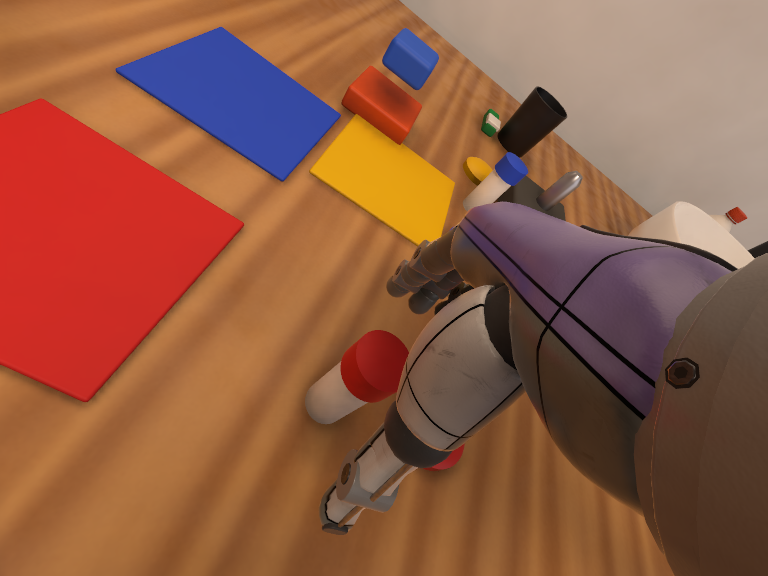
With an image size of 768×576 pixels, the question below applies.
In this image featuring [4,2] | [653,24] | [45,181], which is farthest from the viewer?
[653,24]

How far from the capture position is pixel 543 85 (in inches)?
31.84

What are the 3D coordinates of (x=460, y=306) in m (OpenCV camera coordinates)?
(0.019, 0.005, 0.093)

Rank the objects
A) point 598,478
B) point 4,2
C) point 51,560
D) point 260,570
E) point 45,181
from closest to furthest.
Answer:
point 598,478 < point 51,560 < point 260,570 < point 45,181 < point 4,2

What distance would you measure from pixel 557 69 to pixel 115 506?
3.162 feet

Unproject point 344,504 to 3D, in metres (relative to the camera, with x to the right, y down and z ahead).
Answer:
(-0.014, 0.077, 0.132)

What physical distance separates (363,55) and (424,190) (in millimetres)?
244

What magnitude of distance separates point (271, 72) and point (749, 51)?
2.885 ft

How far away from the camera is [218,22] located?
370 millimetres

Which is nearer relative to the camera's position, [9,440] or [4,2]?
[9,440]

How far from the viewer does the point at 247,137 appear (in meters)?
0.303

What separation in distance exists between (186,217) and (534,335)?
23.5 cm

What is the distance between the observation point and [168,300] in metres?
0.207

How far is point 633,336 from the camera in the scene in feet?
0.184

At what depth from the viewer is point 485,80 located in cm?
72.9

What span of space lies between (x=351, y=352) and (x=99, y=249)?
15.1 centimetres

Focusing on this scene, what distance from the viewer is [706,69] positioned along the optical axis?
719 mm

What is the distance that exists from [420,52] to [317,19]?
0.664ft

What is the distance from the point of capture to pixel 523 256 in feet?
0.285

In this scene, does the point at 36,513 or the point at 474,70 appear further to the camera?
the point at 474,70

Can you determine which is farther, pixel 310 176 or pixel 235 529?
pixel 310 176

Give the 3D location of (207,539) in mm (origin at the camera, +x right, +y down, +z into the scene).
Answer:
(-80, 113, 167)

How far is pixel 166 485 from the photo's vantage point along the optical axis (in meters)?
0.169
